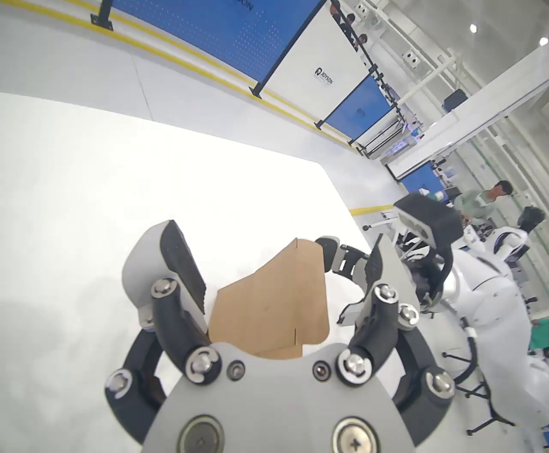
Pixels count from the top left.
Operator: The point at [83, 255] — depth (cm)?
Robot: about 20.3 centimetres
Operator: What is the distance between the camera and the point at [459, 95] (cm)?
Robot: about 393.2 centimetres
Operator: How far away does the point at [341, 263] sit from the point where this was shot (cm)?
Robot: about 29.5 centimetres
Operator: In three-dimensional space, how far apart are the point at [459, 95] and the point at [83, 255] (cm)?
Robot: about 607.1 centimetres
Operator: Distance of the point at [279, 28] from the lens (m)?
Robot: about 1.800 metres
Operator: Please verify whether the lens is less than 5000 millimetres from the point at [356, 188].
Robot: yes
